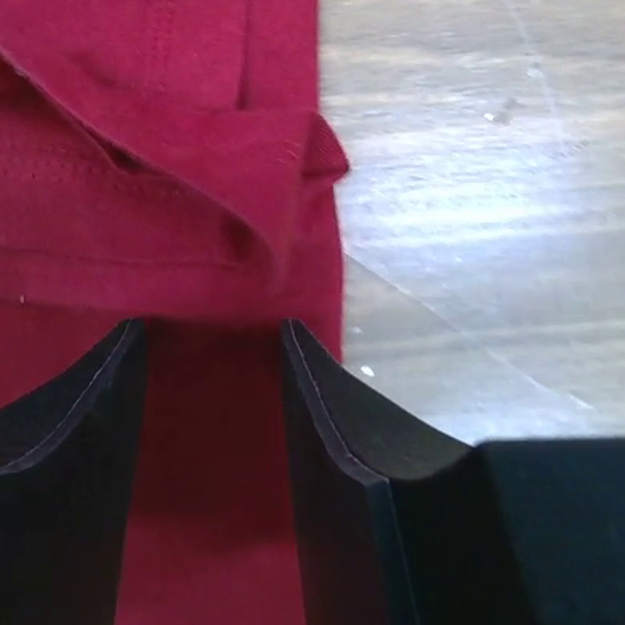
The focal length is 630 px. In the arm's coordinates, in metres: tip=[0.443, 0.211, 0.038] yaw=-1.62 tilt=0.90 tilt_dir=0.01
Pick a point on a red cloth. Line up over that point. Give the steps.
Red cloth: at (18, 120)
Where the gripper would land: (211, 333)
Error right in the picture ≈ -0.044 m
Error up in the picture ≈ 0.051 m
Picture right, in the arm's axes = (cos(yaw), sin(yaw)) = (cos(-1.62), sin(-1.62)) = (-0.049, -0.999)
Picture up, in the arm's axes = (-sin(yaw), cos(yaw)) = (0.999, -0.049)
Move = error right × picture right + error up × picture up = -0.044 × (-0.049, -0.999) + 0.051 × (0.999, -0.049) = (0.053, 0.041) m
Goal = tip + move = (0.443, 0.211) + (0.053, 0.041) = (0.496, 0.252) m
Distance to move = √(0.053² + 0.041²) = 0.067 m
Already lined up (within 0.02 m)? 0.067 ≥ 0.02, so no
